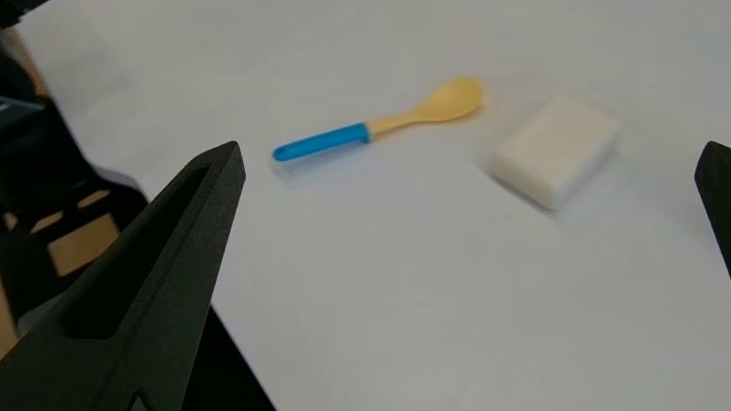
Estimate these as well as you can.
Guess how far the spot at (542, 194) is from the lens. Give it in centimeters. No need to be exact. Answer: 42
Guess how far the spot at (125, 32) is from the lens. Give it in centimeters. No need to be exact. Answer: 62
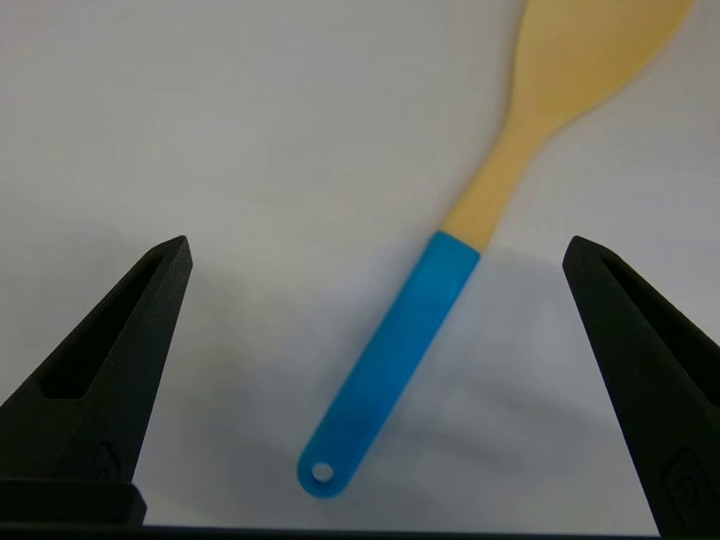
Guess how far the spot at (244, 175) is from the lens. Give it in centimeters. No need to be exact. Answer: 18
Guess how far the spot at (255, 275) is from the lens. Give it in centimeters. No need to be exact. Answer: 18
